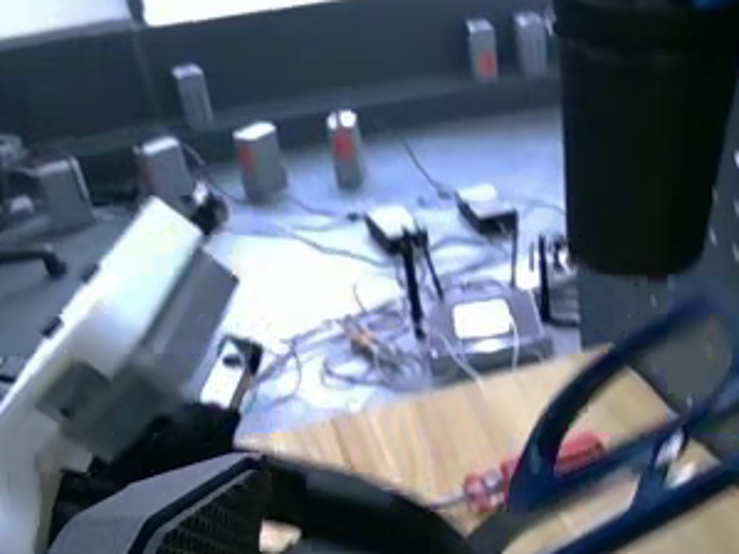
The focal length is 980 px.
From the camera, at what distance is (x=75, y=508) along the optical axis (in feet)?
0.790

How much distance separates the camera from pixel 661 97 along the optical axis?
13.69 inches

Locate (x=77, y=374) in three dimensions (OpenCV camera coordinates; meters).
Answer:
(-0.059, 0.021, 0.208)

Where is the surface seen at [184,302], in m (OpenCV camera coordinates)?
(-0.039, 0.006, 0.214)

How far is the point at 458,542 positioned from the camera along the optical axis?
0.895 feet

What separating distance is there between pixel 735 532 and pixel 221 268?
14.19 inches

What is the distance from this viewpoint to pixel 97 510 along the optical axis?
85 millimetres

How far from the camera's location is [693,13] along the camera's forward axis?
12.96 inches

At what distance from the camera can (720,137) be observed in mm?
367

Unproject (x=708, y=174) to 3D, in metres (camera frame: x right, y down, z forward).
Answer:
(0.131, -0.040, 0.372)

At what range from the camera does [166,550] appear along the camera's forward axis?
78 mm

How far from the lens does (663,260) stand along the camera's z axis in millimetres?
385

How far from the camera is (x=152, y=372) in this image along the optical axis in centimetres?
20.3
